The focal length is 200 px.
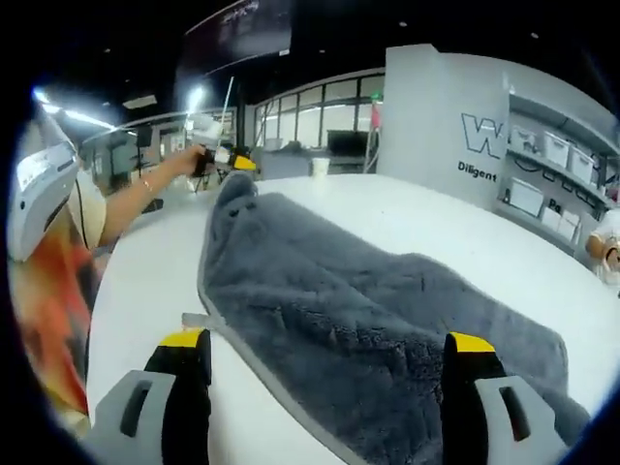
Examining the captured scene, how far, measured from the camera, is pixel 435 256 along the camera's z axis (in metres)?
0.31

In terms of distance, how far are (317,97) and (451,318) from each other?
5.13 meters

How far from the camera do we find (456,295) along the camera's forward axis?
0.21 meters

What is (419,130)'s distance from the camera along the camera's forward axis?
2.19 metres

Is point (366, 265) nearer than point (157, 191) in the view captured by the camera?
Yes

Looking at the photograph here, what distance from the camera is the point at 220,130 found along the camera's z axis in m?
0.40

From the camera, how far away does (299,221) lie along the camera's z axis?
1.265 feet

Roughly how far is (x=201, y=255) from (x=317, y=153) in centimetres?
263.5

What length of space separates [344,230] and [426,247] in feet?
0.51

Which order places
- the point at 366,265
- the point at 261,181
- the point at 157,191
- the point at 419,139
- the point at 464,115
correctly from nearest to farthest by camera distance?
the point at 366,265 < the point at 157,191 < the point at 261,181 < the point at 464,115 < the point at 419,139

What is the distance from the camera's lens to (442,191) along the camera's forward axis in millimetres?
2263

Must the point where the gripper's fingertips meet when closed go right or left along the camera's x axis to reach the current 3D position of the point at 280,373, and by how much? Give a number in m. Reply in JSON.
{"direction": "left", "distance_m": 0.041}

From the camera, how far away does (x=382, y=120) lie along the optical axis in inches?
96.09

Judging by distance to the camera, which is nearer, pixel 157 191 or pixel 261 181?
pixel 157 191

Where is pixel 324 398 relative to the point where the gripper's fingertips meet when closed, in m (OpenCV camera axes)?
(-0.009, 0.052, -0.018)

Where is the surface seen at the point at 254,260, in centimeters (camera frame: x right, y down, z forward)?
(-8.6, 2.5, 25.6)

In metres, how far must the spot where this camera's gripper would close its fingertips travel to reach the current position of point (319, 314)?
0.05

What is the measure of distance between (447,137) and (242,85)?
244.2 centimetres

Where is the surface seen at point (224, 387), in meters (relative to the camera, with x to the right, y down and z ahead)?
(-0.071, 0.109, 0.110)

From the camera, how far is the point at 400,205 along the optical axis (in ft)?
1.85

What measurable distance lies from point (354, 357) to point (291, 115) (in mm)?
5879

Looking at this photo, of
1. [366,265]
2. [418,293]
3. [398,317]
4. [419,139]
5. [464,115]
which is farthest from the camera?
[419,139]

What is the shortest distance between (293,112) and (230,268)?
18.656 feet

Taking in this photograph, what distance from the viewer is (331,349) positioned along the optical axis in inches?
5.85

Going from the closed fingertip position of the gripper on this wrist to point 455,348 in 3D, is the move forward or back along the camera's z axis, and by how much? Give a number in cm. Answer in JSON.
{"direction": "back", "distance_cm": 5.3}

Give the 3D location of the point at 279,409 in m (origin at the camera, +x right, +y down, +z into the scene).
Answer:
(-0.028, 0.115, 0.103)
